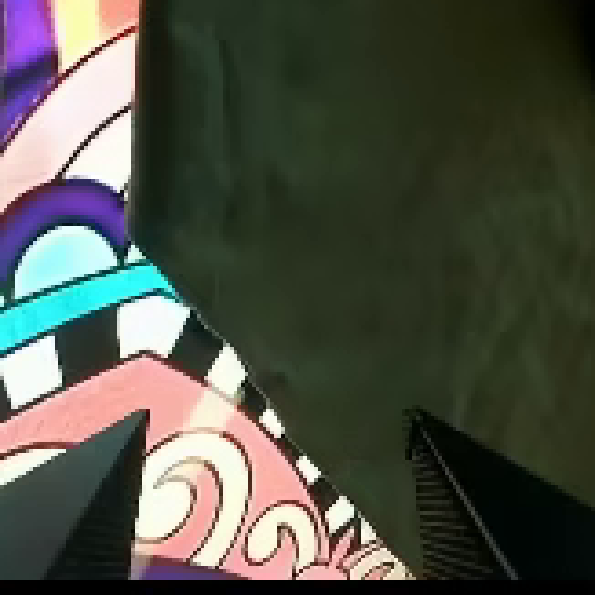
closer to camera: the point at (198, 239) or the point at (374, 458)? Answer: The point at (198, 239)
Along the viewing direction, how far away is the point at (213, 239) in cm? Answer: 22.6 centimetres
Is it the point at (538, 297) or the point at (421, 209) that's farther from the camera? Answer: The point at (538, 297)
how about the point at (312, 246), is it farther than 50 centimetres from the camera
Write 1 for yes and 0 for no. Answer: 0
Let me know whether the point at (20, 206) is farther from the camera than 40 centimetres. Write 1 for yes and 0 for no. Answer: 0
How far off is the point at (213, 239) from the point at (374, 458) in cm? Answer: 10.8 centimetres
